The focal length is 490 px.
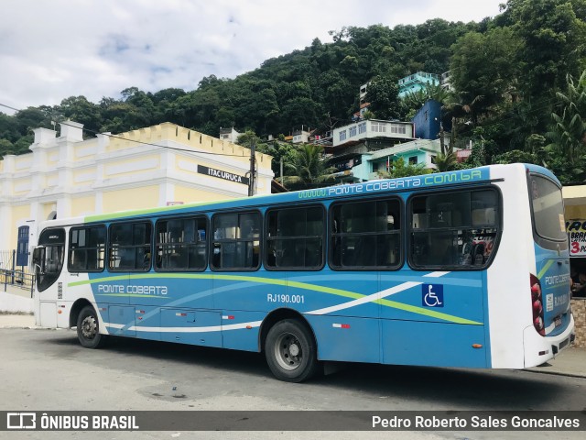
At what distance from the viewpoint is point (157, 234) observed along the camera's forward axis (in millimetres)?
9508

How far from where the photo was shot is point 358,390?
709cm

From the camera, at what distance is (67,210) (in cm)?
2580

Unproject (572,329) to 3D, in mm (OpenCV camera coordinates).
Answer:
(3822, 1495, 6680)

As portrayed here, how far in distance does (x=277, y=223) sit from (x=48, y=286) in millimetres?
6900

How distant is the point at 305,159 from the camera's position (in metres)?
49.1

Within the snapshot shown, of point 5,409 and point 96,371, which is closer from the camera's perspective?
point 5,409

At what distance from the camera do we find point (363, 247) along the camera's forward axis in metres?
6.85

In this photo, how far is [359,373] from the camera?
8195 millimetres

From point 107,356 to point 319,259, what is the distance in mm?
5448

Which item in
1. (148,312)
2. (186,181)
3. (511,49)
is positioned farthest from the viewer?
(511,49)

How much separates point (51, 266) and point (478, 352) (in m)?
9.82

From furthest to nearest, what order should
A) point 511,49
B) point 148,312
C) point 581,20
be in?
1. point 511,49
2. point 581,20
3. point 148,312

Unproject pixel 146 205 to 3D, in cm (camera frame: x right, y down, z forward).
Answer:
(-663, -64, 2219)

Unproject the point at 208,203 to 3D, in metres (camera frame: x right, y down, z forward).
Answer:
(-1.52, -0.30, 8.75)

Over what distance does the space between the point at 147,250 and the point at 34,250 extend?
390cm

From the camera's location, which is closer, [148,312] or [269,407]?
[269,407]

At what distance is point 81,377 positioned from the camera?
789 cm

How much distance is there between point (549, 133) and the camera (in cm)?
3011

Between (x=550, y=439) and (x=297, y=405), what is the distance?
2.85 meters

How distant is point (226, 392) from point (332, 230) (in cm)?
276

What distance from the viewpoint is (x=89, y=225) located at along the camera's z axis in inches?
429

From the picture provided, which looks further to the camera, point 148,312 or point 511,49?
point 511,49
